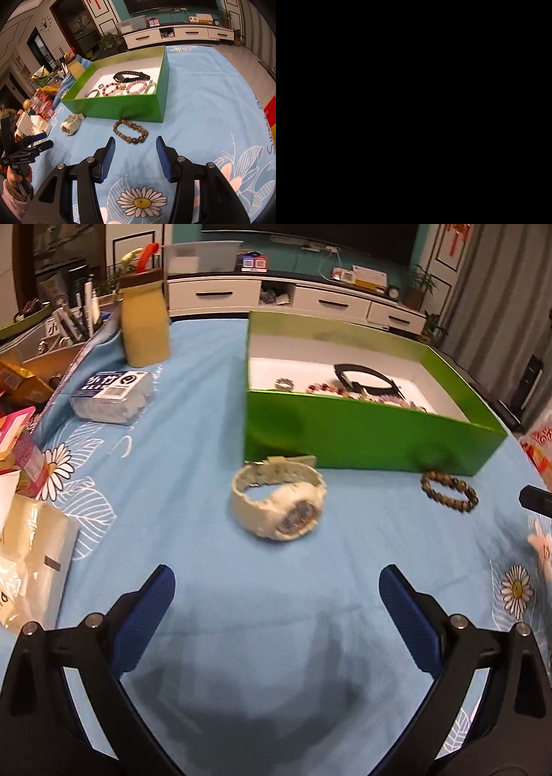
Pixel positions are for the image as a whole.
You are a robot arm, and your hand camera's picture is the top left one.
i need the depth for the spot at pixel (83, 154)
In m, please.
Depth: 0.206 meters.
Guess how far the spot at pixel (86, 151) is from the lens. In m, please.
0.208 meters or so.
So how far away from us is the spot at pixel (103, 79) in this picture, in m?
Close to 0.386 meters.
